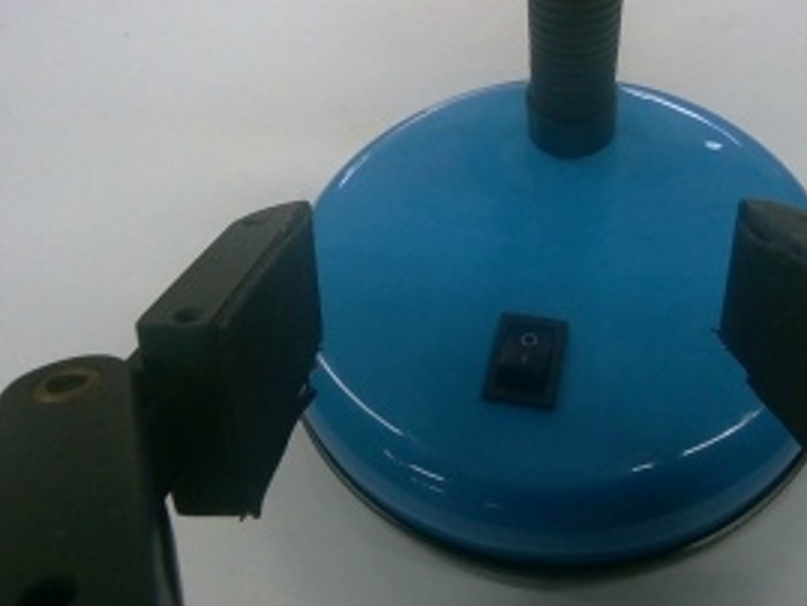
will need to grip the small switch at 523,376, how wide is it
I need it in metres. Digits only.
0.014

